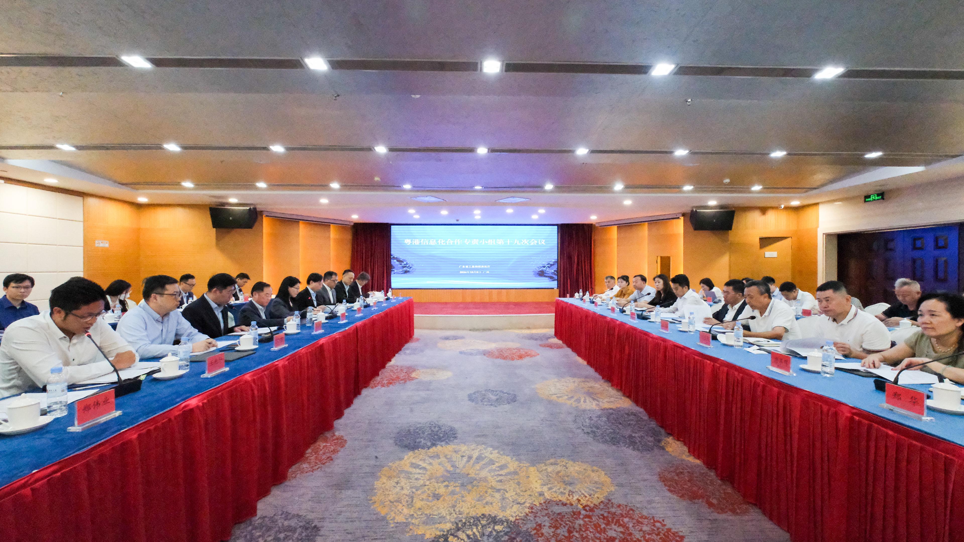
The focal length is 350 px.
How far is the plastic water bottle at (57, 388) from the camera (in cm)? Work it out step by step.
Edges: (54, 366), (58, 416)
True span across the view: about 18.5 cm
Span in pixels = sqrt((58 - 54)^2 + (416 - 366)^2) = 50 px
Distance from the camera = focal length * true span / span in pixels = 350 * 18.5 / 50 = 129.5 cm
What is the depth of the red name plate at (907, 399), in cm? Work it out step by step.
Edges: (885, 394), (925, 404)
True span across the view: about 14.9 cm
Span in pixels = sqrt((925 - 885)^2 + (404 - 394)^2) = 41 px
Distance from the camera = focal length * true span / span in pixels = 350 * 14.9 / 41 = 127.2 cm
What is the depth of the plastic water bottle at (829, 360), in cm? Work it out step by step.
Edges: (828, 340), (827, 376)
True span across the view: about 17.8 cm
Span in pixels = sqrt((828 - 827)^2 + (376 - 340)^2) = 36 px
Distance from the camera = focal length * true span / span in pixels = 350 * 17.8 / 36 = 173.1 cm
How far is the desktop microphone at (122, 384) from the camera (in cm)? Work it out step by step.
Edges: (88, 332), (118, 397)
True span across the view: about 30.5 cm
Span in pixels = sqrt((118 - 88)^2 + (397 - 332)^2) = 72 px
Distance from the camera = focal length * true span / span in pixels = 350 * 30.5 / 72 = 148.3 cm
